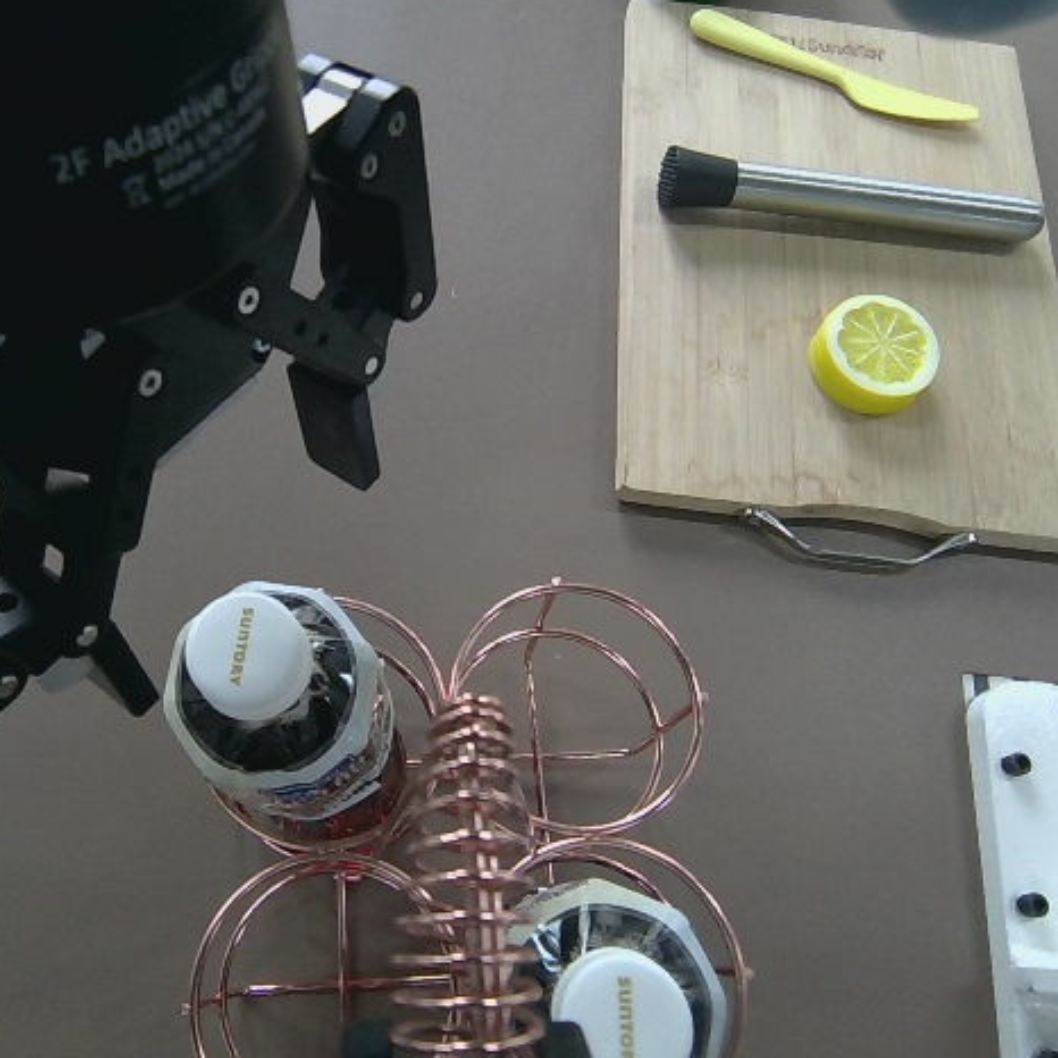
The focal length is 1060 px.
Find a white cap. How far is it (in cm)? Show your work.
Position in the image: (248, 655)
Opposite edges: (210, 604), (287, 707)
Span in the image = √((287 − 210)² + (707 − 604)²) = 129 px
Physical span ≈ 3.8 cm
Depth = focal length × physical span / span in the image = 1060 × 3.8 / 129 = 31.2 cm
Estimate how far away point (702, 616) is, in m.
0.500
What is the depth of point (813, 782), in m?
0.473
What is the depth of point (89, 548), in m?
0.211
